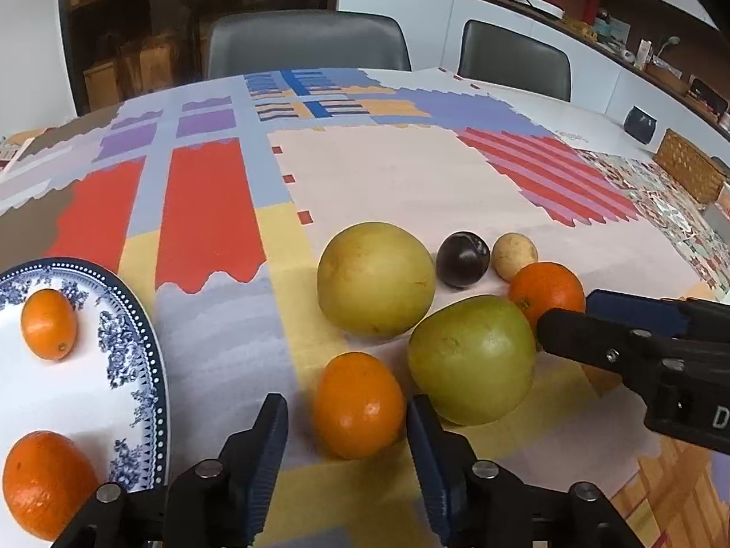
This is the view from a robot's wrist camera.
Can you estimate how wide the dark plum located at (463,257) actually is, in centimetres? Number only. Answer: 2.5
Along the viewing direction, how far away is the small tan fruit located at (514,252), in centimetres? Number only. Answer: 16.9
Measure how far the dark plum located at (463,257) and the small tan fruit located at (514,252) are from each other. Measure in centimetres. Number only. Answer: 3.4
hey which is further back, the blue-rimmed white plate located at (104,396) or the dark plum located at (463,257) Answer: dark plum
